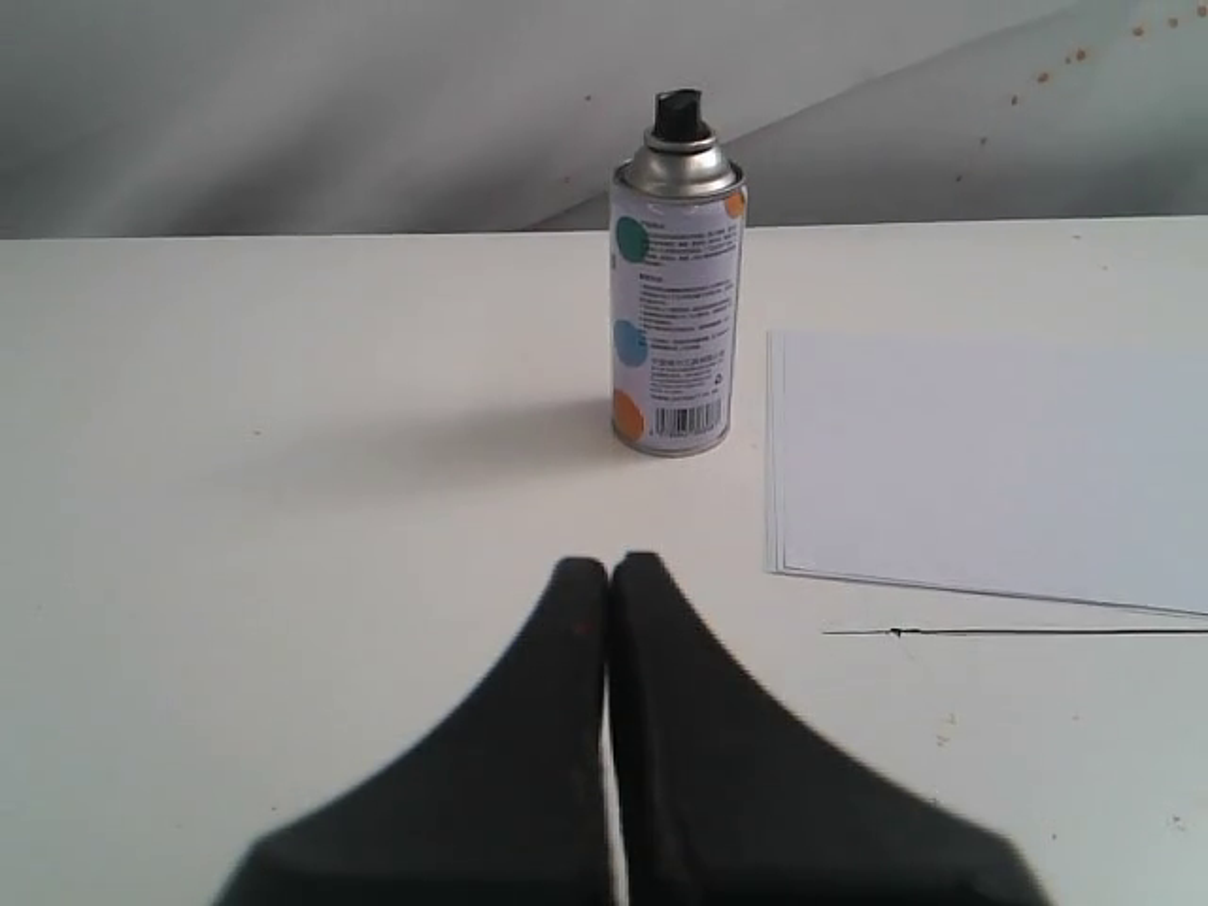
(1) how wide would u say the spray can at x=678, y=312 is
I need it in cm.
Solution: 5.8 cm
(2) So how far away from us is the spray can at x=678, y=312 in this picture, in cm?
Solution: 40.9 cm
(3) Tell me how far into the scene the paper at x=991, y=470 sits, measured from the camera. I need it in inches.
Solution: 17.4 in
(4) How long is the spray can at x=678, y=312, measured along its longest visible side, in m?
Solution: 0.170 m
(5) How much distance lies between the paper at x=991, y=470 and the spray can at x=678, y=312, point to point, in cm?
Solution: 17.0 cm
